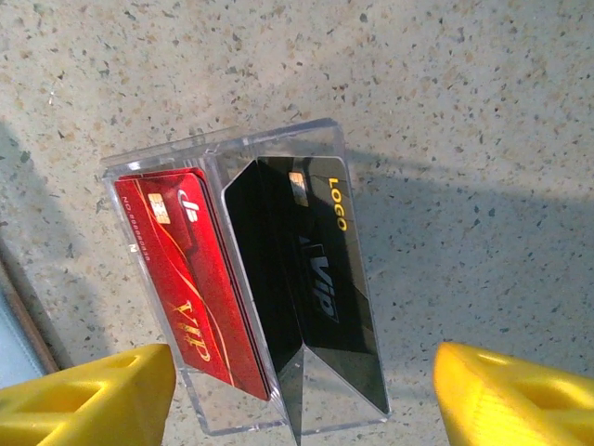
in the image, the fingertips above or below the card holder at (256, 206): Below.
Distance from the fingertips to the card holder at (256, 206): 5 cm.
